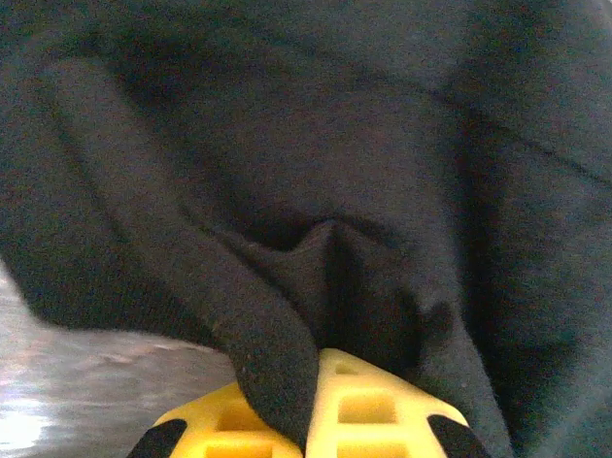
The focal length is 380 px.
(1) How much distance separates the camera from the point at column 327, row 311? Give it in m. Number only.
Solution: 0.095
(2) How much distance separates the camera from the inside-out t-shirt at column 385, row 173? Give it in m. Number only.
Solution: 0.097
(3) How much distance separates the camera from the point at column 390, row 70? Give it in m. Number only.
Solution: 0.100
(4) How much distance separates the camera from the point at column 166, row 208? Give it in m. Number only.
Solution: 0.085
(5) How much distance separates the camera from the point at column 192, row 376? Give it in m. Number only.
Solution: 0.089
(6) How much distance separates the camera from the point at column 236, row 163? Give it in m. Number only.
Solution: 0.091
